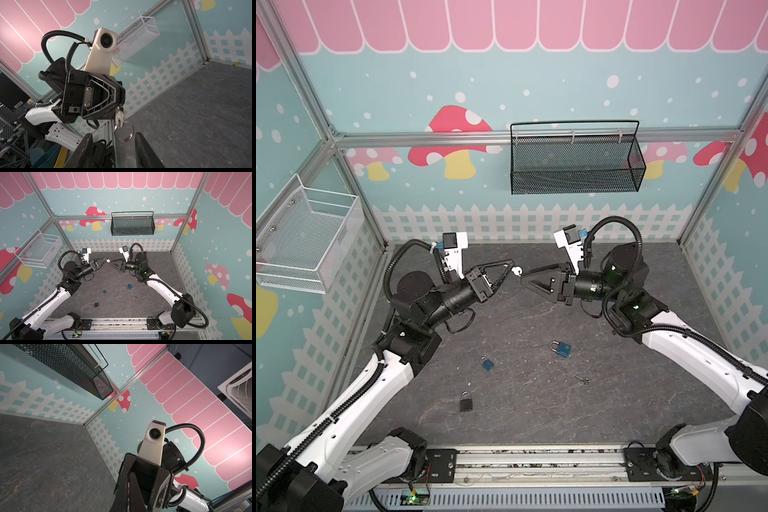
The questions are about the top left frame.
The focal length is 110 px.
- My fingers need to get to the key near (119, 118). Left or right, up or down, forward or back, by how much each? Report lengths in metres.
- 0.007 metres right, 0.000 metres up, 0.025 metres forward
